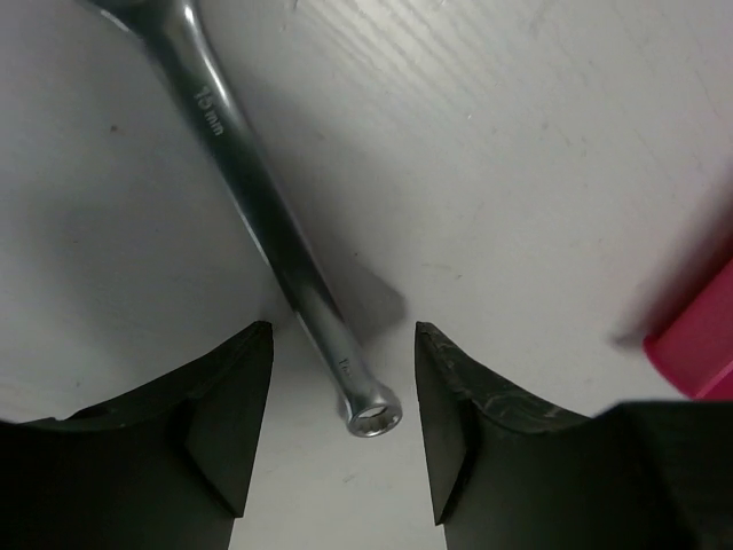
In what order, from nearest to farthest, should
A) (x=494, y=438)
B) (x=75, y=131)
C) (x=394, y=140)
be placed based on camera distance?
(x=494, y=438) → (x=75, y=131) → (x=394, y=140)

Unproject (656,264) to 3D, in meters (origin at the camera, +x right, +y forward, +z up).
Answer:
(0.120, 0.179, 0.006)

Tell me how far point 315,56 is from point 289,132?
0.78 inches

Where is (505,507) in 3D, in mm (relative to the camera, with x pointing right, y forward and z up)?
(20, 60, -31)

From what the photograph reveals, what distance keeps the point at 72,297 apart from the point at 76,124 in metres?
0.051

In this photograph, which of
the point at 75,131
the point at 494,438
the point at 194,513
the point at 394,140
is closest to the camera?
the point at 494,438

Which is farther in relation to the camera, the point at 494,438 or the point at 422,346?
the point at 422,346

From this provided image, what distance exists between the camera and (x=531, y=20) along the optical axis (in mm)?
117

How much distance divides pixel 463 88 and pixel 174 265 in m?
0.096

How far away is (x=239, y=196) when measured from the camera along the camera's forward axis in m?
0.122

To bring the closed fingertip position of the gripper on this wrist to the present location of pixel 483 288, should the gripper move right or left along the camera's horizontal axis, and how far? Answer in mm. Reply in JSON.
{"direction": "right", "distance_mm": 51}

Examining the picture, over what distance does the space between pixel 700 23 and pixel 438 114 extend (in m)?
0.081

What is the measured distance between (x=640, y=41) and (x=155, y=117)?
0.443ft

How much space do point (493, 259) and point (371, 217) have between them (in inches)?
1.94

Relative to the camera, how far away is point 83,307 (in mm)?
132

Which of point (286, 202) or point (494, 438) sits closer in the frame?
point (494, 438)

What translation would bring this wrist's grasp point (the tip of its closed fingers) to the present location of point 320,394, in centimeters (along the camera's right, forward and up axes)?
(-0.9, 2.5, -2.8)

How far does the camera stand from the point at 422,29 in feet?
0.369

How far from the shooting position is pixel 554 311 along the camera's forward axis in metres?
0.180

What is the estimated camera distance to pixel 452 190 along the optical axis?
0.140 m

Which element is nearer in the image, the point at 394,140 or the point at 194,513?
the point at 194,513

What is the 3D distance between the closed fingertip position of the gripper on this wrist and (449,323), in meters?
0.045

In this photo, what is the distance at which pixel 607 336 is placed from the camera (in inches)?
7.75

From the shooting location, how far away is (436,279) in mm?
157

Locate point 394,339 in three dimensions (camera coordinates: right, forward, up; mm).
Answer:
(14, 168, -22)

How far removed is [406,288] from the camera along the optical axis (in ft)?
0.512

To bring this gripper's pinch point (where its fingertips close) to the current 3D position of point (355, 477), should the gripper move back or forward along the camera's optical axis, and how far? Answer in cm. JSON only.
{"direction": "forward", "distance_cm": 6.1}
